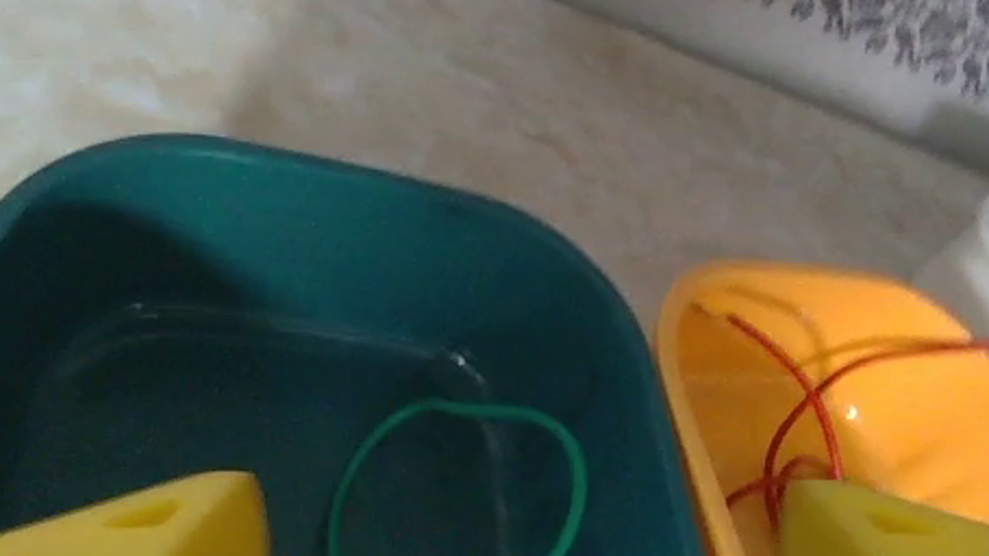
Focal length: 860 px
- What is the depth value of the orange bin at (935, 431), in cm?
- 32.0cm.
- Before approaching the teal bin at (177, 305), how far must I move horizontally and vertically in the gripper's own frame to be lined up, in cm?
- 9.6cm left / 5.7cm down.
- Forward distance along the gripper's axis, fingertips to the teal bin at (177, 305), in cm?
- 13.2cm.
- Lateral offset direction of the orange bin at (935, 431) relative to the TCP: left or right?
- Right.
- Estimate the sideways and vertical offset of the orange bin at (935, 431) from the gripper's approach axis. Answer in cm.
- 15.7cm right / 14.3cm down.
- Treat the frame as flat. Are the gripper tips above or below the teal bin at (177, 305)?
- Below.
